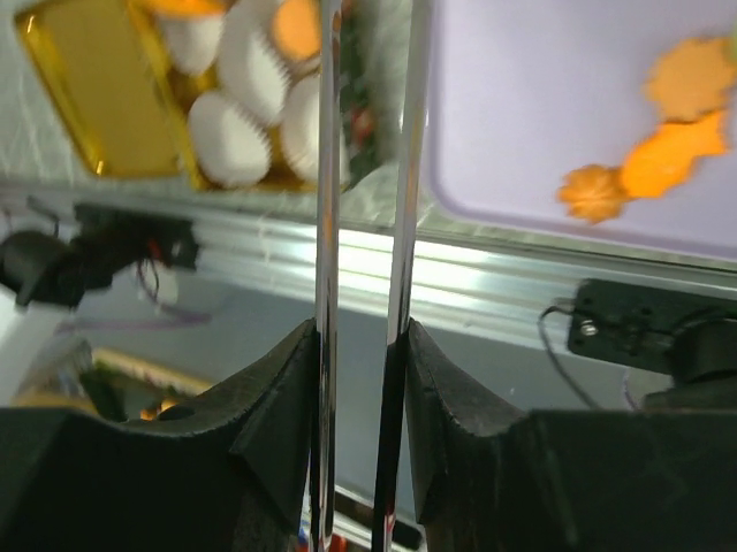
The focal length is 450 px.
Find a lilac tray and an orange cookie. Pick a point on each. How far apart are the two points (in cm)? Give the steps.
Lilac tray: pixel (536, 98), depth ≈ 29.7 cm
Orange cookie: pixel (692, 77), depth ≈ 24.5 cm
Difference in the image plane ≈ 6.8 cm
Depth difference = 29.7 - 24.5 = 5.2 cm
Straight-line distance = √(difference in the image plane² + depth difference²) = √(6.8² + 5.2²) = 8.6 cm
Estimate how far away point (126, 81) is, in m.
0.445
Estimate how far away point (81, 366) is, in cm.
78.5
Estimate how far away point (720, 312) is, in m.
0.305
